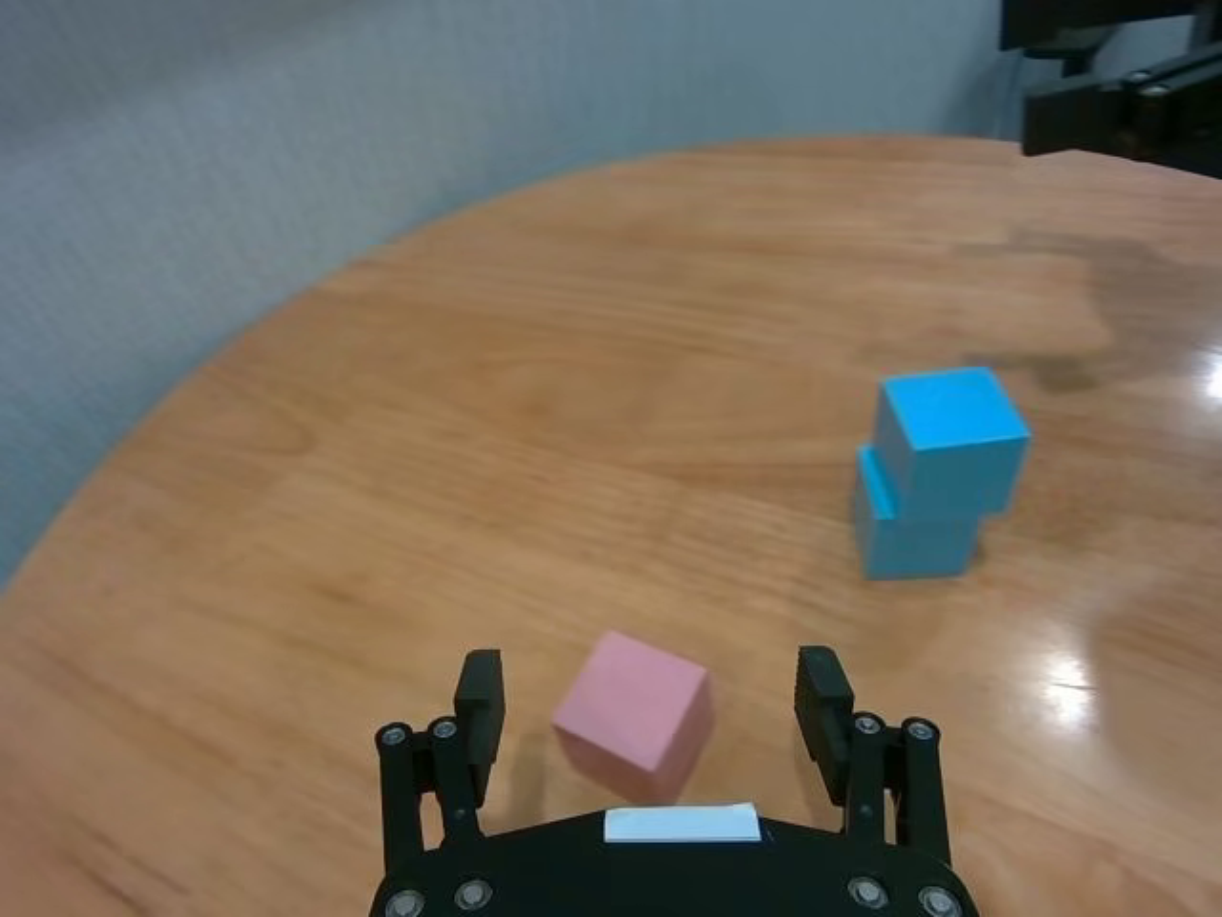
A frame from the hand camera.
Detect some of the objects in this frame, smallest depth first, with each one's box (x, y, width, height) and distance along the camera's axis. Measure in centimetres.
pink cube: [552, 632, 160, 172], 18.3 cm
blue cube: [874, 369, 155, 153], 19.1 cm
blue cube: [853, 445, 125, 134], 22.3 cm

